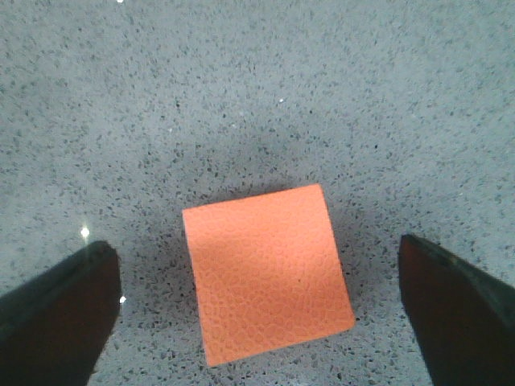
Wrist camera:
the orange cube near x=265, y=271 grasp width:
5.7 centimeters.
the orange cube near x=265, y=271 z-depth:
15.4 centimeters.
